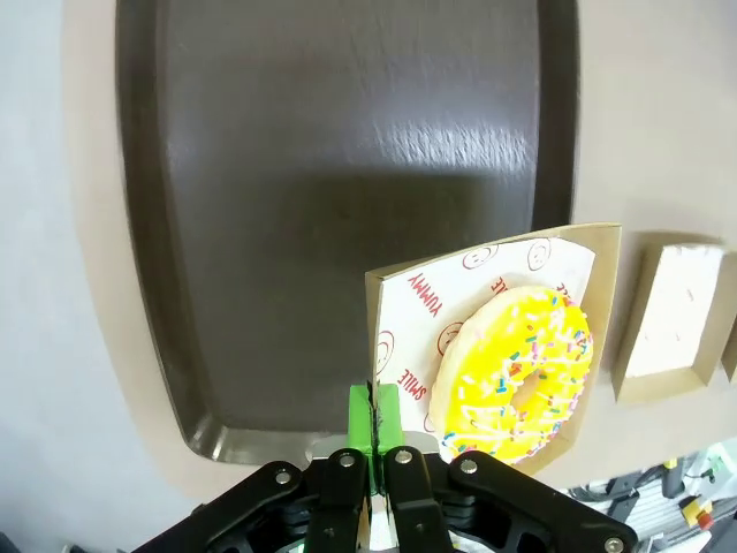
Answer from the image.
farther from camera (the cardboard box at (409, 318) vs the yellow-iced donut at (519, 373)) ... The yellow-iced donut
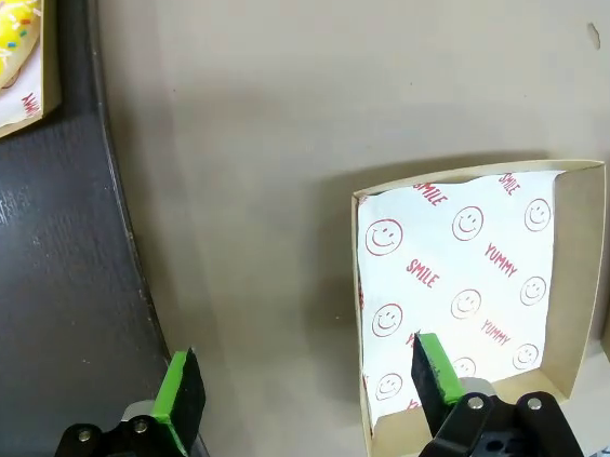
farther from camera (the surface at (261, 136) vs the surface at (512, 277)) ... The surface at (512, 277)
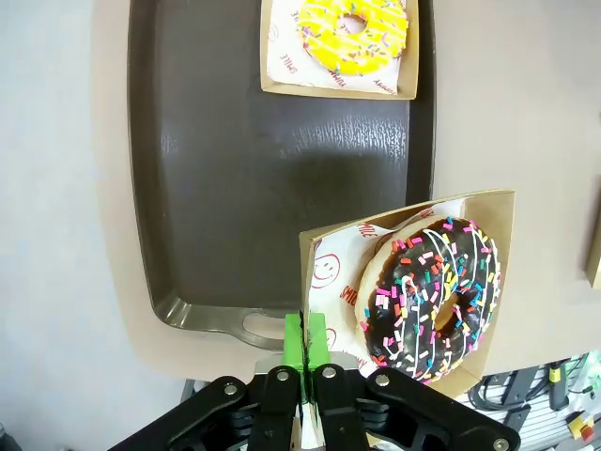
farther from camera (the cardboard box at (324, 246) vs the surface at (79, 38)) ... The surface at (79, 38)
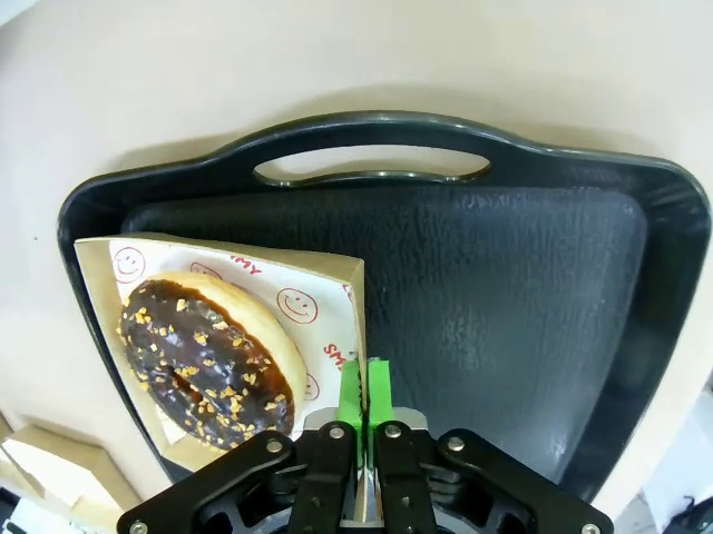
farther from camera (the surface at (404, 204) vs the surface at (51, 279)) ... The surface at (51, 279)
